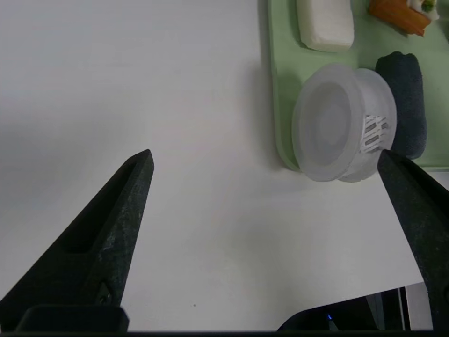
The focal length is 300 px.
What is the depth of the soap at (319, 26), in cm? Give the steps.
Real size ≈ 6.1 cm
Edge pixels: (299, 26), (353, 26)
Size in the image = 353 − 299 = 54 px
Depth = focal length × real size / size in the image = 300 × 6.1 / 54 = 33.9 cm
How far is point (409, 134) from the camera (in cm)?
32.0
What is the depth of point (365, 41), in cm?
37.3
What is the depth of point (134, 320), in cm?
25.7
